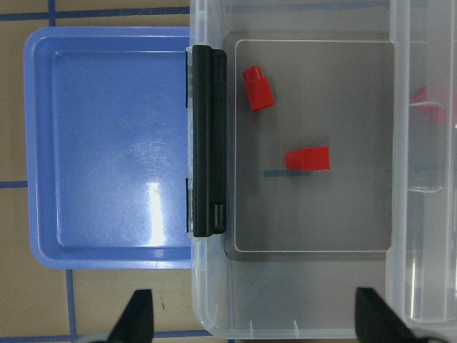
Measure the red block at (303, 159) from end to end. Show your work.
Physical span ≈ 5.8 cm
Edges: (285, 161), (328, 157)
Apparent span = sqrt((328 - 285)^2 + (161 - 157)^2) = 43 px
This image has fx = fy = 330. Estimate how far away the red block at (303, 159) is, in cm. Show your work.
Distance from the camera = focal length * physical span / apparent span = 330 * 5.8 / 43 = 44.5 cm
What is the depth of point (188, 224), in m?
0.323
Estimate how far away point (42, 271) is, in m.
0.489
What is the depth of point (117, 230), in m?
0.486
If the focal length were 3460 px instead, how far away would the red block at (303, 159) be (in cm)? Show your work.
Distance from the camera = focal length * physical span / apparent span = 3460 * 5.8 / 43 = 466.7 cm
